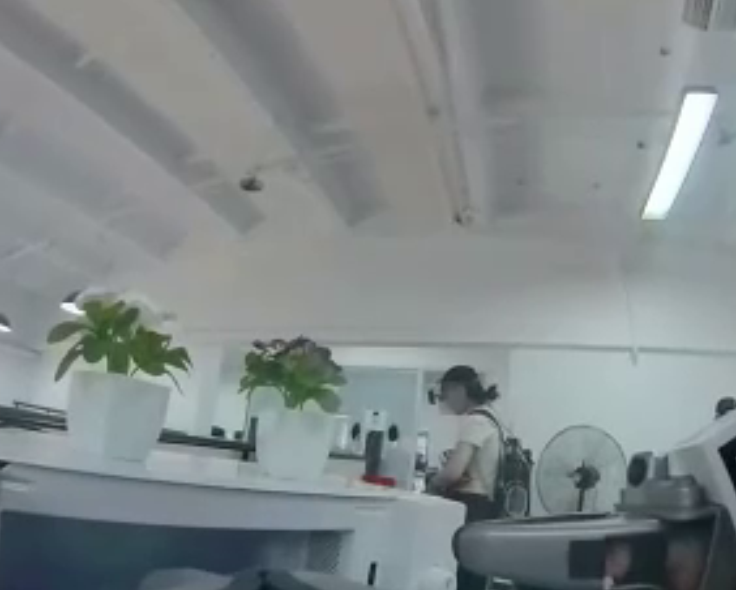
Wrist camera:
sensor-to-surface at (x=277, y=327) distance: 4.26 metres
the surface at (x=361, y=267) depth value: 4.27 metres
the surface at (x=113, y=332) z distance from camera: 0.26 metres
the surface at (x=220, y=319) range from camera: 4.49 metres
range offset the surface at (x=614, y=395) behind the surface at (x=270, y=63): 0.54 metres
